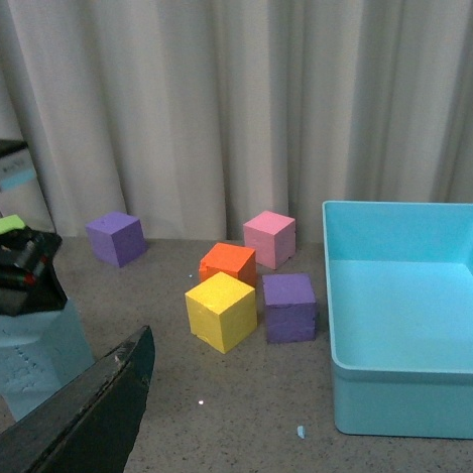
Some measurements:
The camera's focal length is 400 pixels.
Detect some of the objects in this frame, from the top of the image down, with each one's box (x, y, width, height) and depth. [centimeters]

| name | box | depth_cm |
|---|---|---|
| pink cube | [243, 211, 52, 58] | 60.1 |
| purple cube | [86, 212, 61, 55] | 61.0 |
| orange cube | [199, 243, 58, 44] | 53.0 |
| yellow cube | [186, 272, 71, 82] | 44.3 |
| purple cube | [262, 273, 55, 70] | 45.6 |

